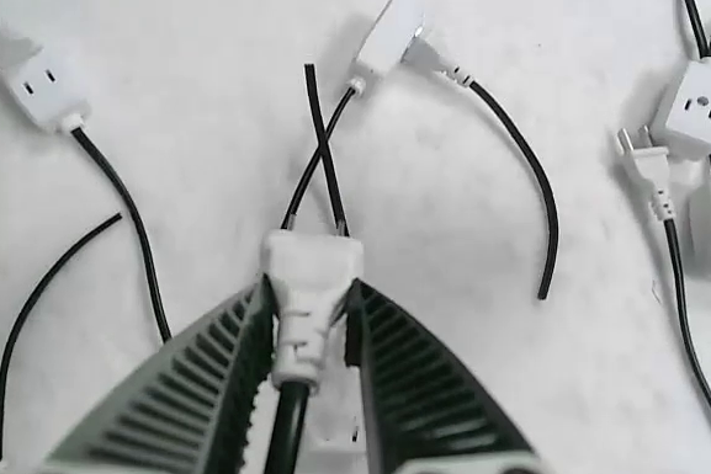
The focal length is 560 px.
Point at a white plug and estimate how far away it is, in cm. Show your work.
Pixel: (682, 121)
Endpoints: (680, 76), (680, 156)
Apparent size = 156 - 76 = 80 px
Physical size ~ 4.3 cm
Distance = focal length * physical size / apparent size = 560 * 4.3 / 80 = 30.1 cm
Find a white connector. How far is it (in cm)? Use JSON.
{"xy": [312, 271], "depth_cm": 12.9}
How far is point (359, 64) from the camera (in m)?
0.29
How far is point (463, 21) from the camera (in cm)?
31.2
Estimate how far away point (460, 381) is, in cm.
9.4
